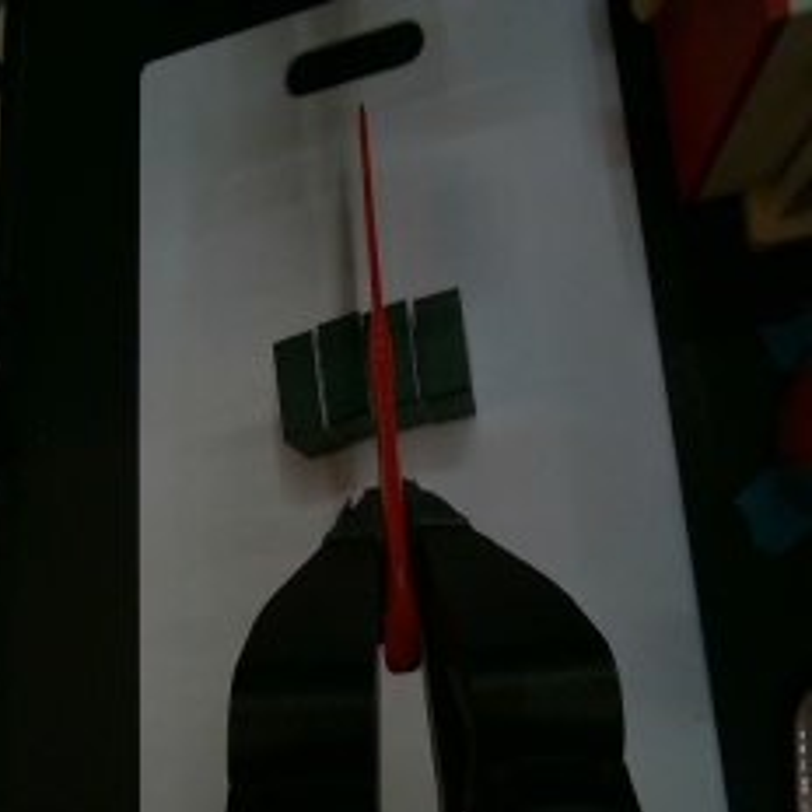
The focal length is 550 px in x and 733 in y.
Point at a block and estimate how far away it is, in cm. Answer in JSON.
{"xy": [439, 337], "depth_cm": 23.2}
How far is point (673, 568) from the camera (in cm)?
23.3
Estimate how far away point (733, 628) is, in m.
0.23
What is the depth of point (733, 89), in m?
0.19
